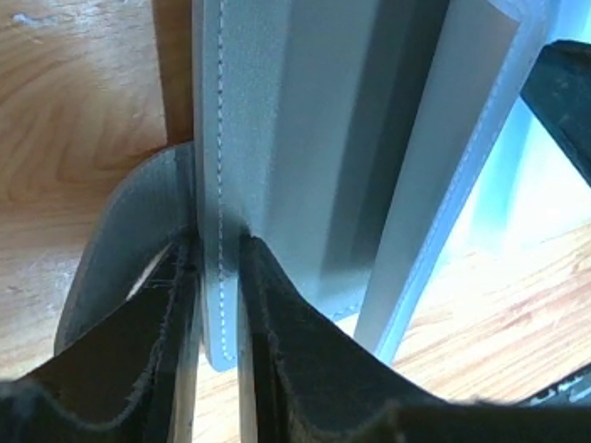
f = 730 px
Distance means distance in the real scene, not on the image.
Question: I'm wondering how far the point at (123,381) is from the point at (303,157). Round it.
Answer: Roughly 7 cm.

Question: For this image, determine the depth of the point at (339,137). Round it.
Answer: Roughly 14 cm.

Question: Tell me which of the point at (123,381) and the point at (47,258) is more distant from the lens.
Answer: The point at (47,258).

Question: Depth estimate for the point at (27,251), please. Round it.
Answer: Roughly 13 cm.

